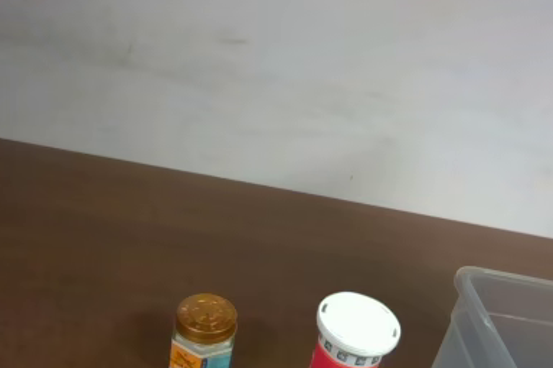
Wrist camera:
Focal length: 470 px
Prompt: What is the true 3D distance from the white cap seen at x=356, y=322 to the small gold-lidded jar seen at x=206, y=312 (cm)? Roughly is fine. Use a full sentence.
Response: The Euclidean distance from the white cap seen at x=356, y=322 to the small gold-lidded jar seen at x=206, y=312 measures 15 cm.

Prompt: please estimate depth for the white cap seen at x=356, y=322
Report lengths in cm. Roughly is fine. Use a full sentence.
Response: The distance between the lens and the white cap seen at x=356, y=322 is 18 cm.

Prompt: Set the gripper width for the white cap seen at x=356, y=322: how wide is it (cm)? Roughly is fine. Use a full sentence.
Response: The white cap seen at x=356, y=322 is roughly 3 cm across.

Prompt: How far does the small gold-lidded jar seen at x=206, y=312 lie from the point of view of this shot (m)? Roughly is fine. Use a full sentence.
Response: The distance from the camera to the small gold-lidded jar seen at x=206, y=312 is 0.30 m.

